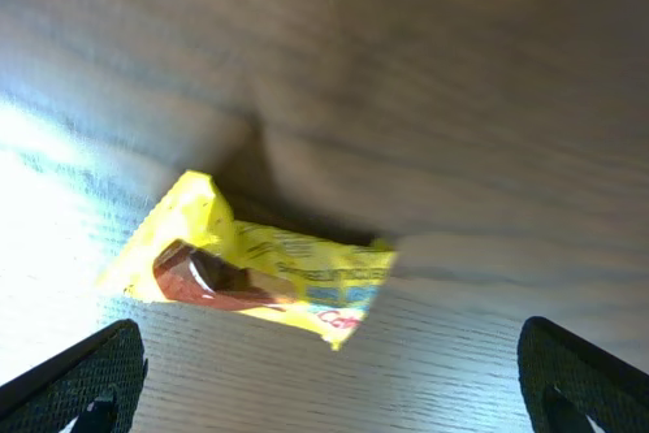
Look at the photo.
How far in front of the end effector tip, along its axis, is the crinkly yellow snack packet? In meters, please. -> 0.061
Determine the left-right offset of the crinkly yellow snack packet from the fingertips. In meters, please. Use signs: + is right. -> -0.009
